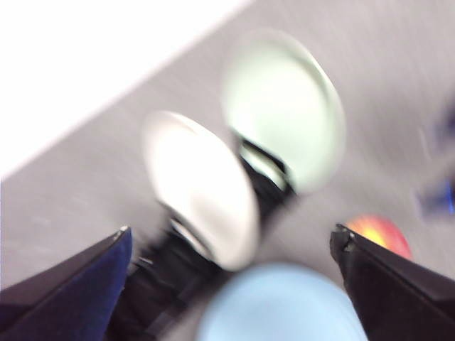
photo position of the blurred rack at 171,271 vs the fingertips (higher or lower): Lower
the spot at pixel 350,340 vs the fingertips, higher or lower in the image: Lower
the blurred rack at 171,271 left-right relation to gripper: Left
